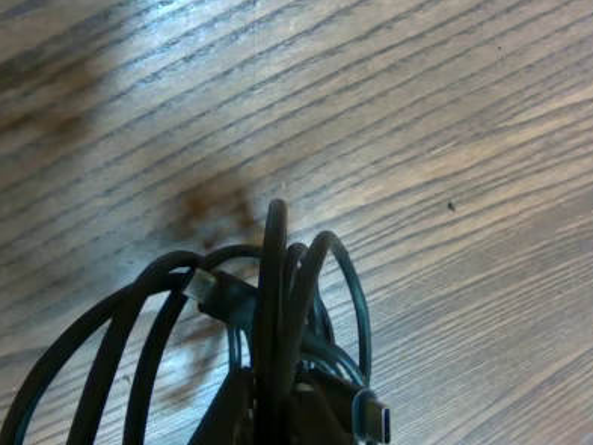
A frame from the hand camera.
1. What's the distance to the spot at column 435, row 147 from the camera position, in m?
0.19 m
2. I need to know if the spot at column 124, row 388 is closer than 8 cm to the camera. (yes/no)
no
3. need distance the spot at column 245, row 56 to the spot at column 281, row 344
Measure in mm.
97 mm
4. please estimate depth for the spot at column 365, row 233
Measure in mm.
198 mm
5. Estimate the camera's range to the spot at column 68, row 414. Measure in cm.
18 cm
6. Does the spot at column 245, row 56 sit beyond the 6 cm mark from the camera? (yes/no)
yes
